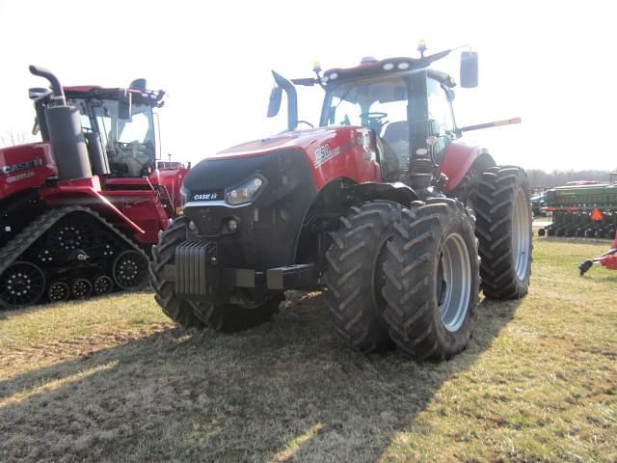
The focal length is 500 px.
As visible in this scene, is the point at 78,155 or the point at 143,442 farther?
the point at 78,155

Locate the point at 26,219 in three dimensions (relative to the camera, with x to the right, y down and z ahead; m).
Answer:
(-3.94, -0.17, 7.00)

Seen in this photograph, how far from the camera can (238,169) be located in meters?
3.81

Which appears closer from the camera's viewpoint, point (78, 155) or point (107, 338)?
point (107, 338)

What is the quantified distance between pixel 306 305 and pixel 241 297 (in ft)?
5.99

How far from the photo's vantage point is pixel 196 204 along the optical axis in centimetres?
385

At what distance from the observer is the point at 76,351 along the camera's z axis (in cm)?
446

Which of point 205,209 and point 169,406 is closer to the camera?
point 169,406

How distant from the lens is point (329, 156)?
161 inches

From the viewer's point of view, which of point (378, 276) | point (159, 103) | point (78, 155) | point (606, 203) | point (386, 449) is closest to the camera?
point (386, 449)

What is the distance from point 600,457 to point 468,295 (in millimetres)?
1959

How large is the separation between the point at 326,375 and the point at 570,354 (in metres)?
1.96

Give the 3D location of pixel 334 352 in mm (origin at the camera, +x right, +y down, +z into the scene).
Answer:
(202, 959, 3967)

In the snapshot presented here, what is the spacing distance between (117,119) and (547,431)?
27.1 ft

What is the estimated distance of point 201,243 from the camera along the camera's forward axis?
381 centimetres

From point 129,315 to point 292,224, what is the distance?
9.33 ft

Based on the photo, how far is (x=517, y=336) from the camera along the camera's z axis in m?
4.40

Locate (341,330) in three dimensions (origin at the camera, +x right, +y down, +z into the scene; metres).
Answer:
(0.24, 0.71, 3.59)

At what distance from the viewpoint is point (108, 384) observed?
11.5 feet

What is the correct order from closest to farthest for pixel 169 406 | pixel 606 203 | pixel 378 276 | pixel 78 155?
pixel 169 406 < pixel 378 276 < pixel 78 155 < pixel 606 203

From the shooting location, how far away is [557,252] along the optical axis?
35.7ft

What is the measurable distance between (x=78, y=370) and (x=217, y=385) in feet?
4.06

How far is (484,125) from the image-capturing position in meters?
6.61
